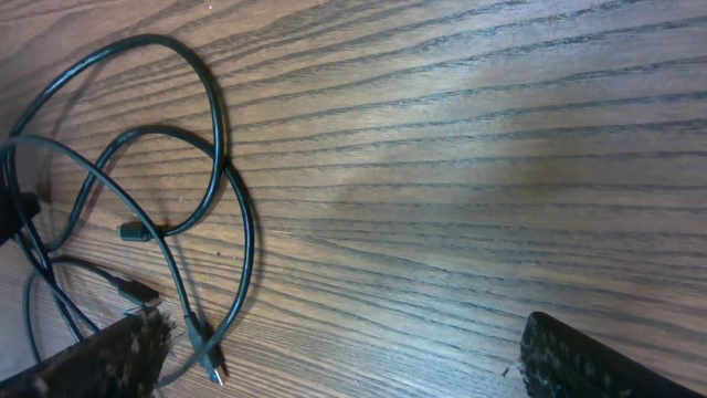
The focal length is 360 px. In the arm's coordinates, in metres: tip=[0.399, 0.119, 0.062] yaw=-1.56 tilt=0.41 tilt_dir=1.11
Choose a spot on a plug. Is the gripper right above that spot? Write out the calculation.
Plug: pixel (212, 360)
Spot straight below the gripper: (408, 241)
Offset right in the picture ≈ -0.118 m
Offset up in the picture ≈ -0.095 m
Picture right, in the arm's axes = (cos(yaw), sin(yaw)) = (cos(-1.56), sin(-1.56)) = (0.011, -1.000)
Picture up, in the arm's axes = (-sin(yaw), cos(yaw)) = (1.000, 0.011)
Move = offset right × picture right + offset up × picture up = -0.118 × (0.011, -1.000) + (-0.095) × (1.000, 0.011) = (-0.096, 0.117) m
Target = tip + move = (0.399, 0.119) + (-0.096, 0.117) = (0.303, 0.236) m
Length of the move = √((-0.096)² + 0.117²) = 0.151 m
Lined up (within 0.02 m)? 0.151 ≥ 0.02, so no
